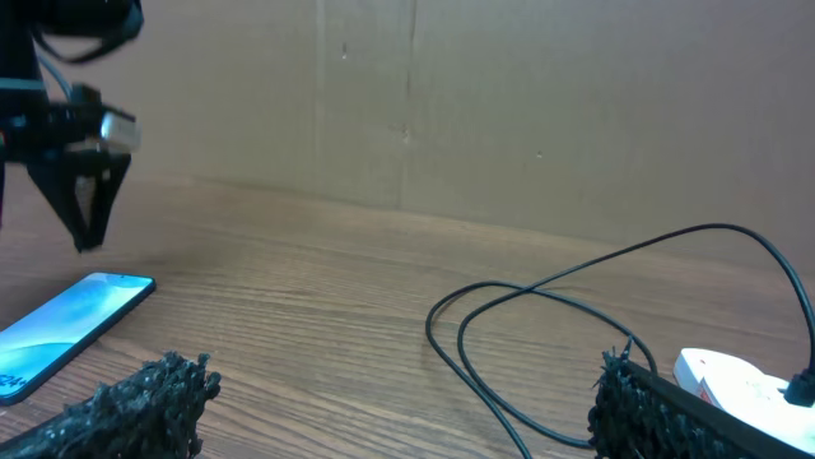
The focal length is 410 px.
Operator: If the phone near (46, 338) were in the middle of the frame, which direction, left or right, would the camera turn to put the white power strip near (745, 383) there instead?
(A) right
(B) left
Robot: A
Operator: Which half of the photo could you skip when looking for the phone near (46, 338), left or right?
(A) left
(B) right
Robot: B
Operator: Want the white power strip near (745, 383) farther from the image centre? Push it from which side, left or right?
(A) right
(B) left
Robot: B
